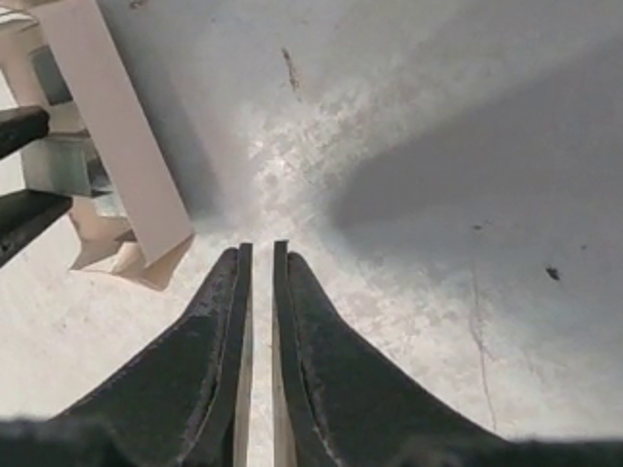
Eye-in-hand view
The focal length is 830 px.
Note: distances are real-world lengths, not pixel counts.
point (29, 361) / point (93, 263) distance: 107 mm
nearer item, point (269, 257) vs point (328, 64): Point (328, 64)
camera-to-point (93, 263) distance: 184 mm
distance point (328, 64) to point (498, 423): 69 mm
